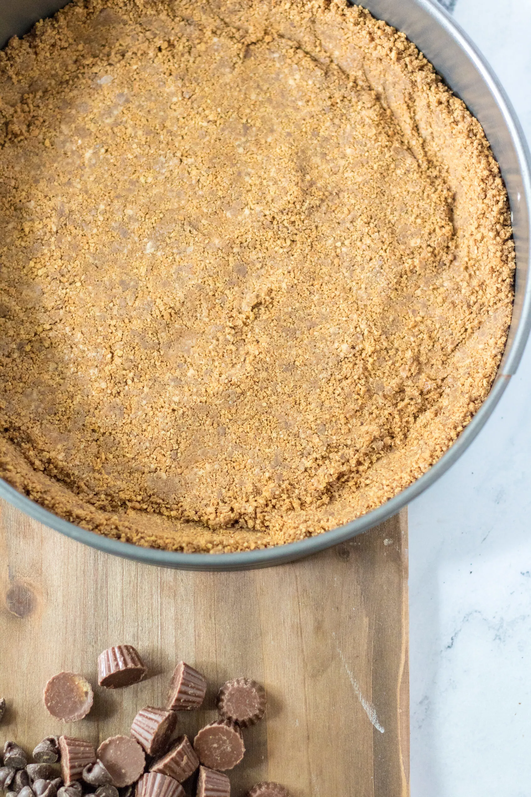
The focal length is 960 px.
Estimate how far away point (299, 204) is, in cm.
40.3
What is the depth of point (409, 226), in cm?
40.4
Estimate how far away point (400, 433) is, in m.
0.400
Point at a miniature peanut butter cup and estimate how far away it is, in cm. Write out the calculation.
Position in the image: (220, 745)
Endpoints: (194, 749), (243, 740)
Size in the image = √((243 − 194)² + (749 − 740)²) = 50 px
Real size ≈ 2.1 cm
Distance = focal length × real size ÷ size in the image = 960 × 2.1 ÷ 50 = 40.3 cm
